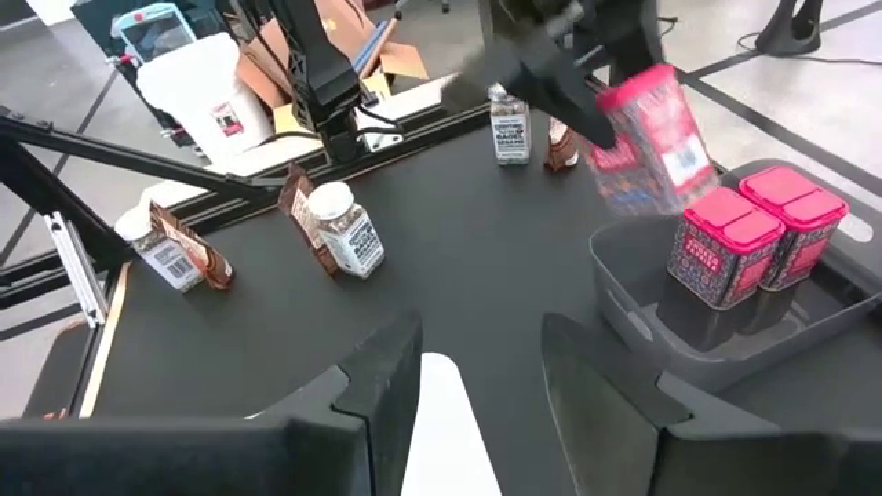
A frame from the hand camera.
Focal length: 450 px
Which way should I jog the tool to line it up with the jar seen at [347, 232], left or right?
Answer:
left
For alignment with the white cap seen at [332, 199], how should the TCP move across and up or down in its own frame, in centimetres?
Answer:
left: 12.2cm and down: 5.4cm
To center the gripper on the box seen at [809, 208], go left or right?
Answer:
right
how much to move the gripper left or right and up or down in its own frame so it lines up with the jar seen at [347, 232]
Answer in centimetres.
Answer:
left: 10.9cm and down: 8.8cm
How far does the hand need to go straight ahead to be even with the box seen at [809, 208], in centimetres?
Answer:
23.4cm
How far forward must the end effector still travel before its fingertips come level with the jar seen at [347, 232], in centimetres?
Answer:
33.8cm
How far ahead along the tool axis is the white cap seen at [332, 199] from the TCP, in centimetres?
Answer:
34.1cm
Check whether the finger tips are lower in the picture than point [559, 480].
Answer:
no
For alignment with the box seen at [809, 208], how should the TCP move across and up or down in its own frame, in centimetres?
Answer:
right: 27.1cm and down: 3.4cm
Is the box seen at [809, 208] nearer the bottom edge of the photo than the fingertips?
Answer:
no
